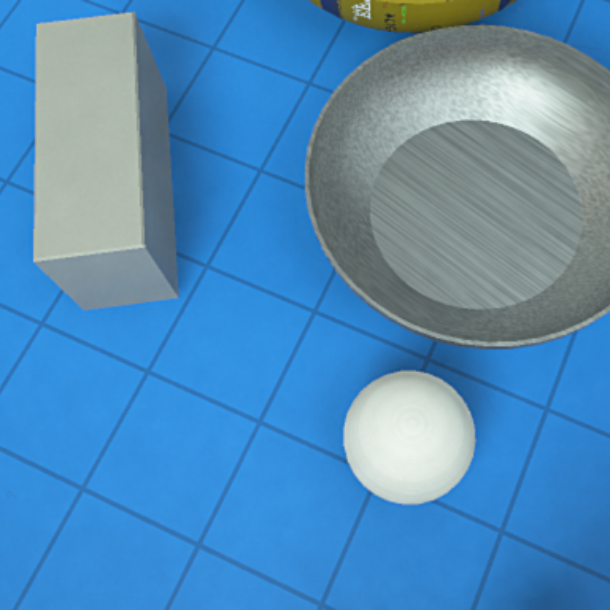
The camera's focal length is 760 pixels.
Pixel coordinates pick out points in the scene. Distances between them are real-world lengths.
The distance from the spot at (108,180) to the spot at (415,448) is 13.4 centimetres.
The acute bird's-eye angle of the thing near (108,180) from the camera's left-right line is 84 degrees.
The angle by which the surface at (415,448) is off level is 21 degrees.
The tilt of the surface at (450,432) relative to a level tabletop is 35 degrees.
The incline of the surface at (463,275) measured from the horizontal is 0 degrees.
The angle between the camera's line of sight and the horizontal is 69 degrees.
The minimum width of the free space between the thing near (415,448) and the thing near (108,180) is 8.1 centimetres.
